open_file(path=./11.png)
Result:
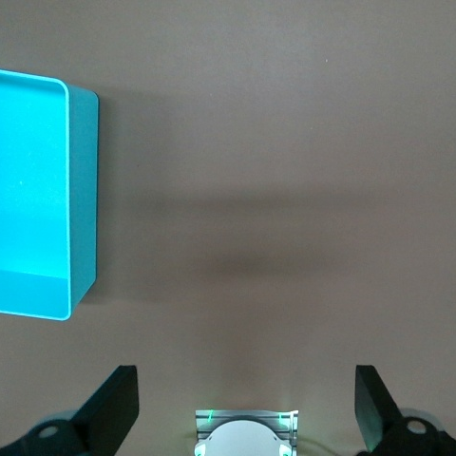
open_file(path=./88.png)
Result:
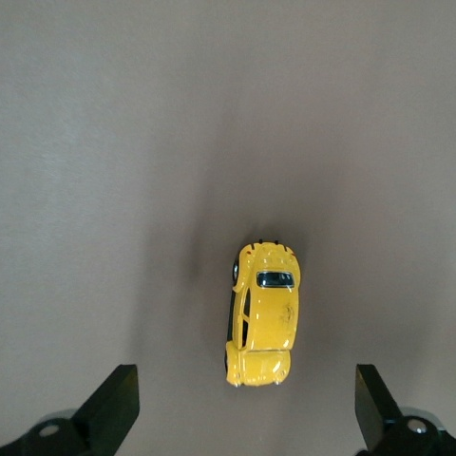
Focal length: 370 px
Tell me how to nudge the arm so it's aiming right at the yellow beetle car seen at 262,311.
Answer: Right by 5 mm; up by 5 mm.
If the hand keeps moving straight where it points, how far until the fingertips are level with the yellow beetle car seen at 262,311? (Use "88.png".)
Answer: 73 mm.
